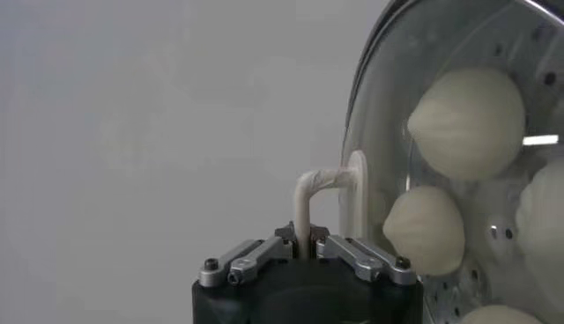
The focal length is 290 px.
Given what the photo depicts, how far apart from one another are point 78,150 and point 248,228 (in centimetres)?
28.2

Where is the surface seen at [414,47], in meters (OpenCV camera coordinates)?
(0.096, -0.085, 0.211)

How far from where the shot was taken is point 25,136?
424mm

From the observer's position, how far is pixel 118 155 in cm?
43.9

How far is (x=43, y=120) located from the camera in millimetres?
427

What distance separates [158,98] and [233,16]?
6.91 inches

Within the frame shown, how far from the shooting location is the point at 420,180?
270 mm

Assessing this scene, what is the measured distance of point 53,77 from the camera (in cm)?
42.9

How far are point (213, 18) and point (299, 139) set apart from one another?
235 millimetres

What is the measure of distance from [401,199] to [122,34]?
45.9 centimetres

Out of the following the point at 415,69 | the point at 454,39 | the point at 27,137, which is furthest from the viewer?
the point at 27,137

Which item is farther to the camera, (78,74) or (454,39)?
(78,74)

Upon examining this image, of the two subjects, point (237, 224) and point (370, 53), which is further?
point (237, 224)

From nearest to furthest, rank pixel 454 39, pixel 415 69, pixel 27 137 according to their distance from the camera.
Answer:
pixel 454 39
pixel 415 69
pixel 27 137

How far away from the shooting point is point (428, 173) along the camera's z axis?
0.854ft

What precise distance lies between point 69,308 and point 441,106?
55.2 cm

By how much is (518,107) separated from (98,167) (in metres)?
0.497

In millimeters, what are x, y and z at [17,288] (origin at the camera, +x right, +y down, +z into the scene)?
(-391, 183, 422)

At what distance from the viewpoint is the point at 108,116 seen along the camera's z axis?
1.434 ft

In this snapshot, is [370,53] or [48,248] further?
[48,248]

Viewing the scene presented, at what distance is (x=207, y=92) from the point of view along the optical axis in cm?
45.4

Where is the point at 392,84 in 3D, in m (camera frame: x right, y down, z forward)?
(0.091, -0.065, 0.241)

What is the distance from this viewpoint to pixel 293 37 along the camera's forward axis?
0.468 m
